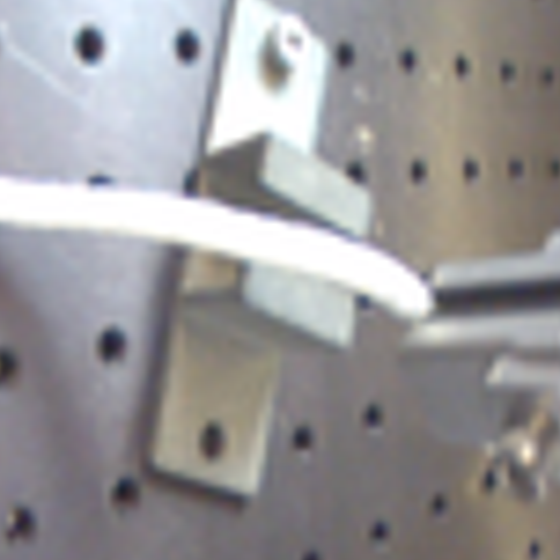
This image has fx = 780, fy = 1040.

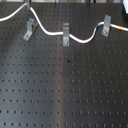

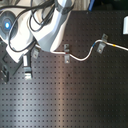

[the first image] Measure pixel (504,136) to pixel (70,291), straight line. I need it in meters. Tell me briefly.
Around 0.15 meters.
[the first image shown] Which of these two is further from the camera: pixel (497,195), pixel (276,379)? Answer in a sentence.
Pixel (497,195), it's more distant.
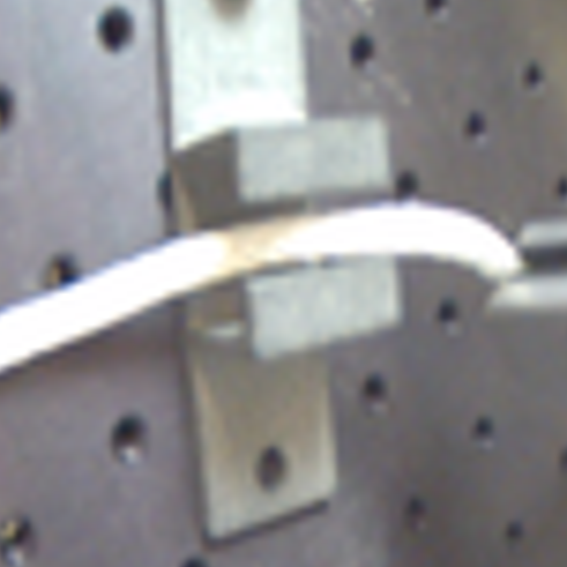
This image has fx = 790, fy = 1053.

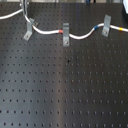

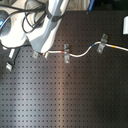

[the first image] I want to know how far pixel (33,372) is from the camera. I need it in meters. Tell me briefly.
Roughly 0.15 meters.
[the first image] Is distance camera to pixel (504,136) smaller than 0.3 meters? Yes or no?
yes
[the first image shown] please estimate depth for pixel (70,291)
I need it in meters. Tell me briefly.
0.16 meters from the camera.
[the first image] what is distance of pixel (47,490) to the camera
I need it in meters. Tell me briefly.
0.15 meters, roughly.
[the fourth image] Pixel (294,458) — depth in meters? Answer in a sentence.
That's 0.15 meters.
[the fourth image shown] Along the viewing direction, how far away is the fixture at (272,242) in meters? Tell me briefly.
Around 0.13 meters.
